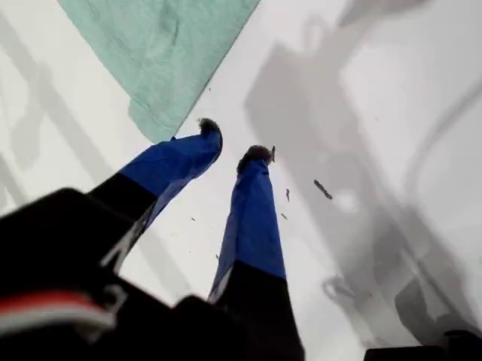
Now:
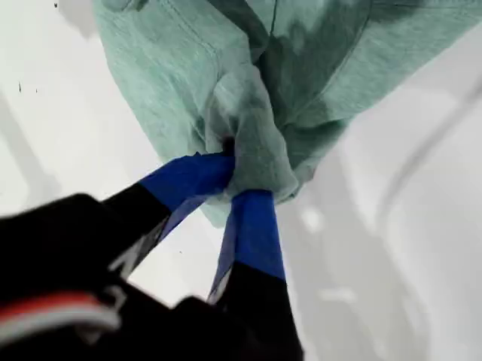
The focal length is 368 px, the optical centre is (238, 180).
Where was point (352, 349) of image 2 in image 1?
[316, 125]
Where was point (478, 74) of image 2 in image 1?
out of view
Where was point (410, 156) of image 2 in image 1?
out of view
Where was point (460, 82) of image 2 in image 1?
out of view
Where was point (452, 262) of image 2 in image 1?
out of view
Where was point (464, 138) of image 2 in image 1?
out of view
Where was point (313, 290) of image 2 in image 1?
[269, 71]
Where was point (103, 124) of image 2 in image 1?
out of view
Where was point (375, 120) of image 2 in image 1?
out of view
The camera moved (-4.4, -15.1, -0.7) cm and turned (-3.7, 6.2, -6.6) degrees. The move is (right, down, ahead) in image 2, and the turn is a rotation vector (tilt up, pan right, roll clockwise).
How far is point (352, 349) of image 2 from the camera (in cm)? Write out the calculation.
Same point in image 1: (316, 125)
Lens distortion: small
With the camera's turn undone = (316, 125) rotated by (3.7, -6.2, 6.6) degrees = (283, 109)
Parallax in y = 109 - 349 = -240 px
Pixels from centre = 109 - 180 = -71 px
Depth = (focal length × move down - pixels from centre × move ahead) / parallax = (368 × (-15.1) - (-71) × (-0.7)) / (-240) = (-5556.8 - 49.7) / (-240) = -5606.5 / (-240) = 23.4 cm
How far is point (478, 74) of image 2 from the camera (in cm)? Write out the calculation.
Same point in image 1: out of view, so can't triangulate
Estimated depth ≈ 16.0 cm
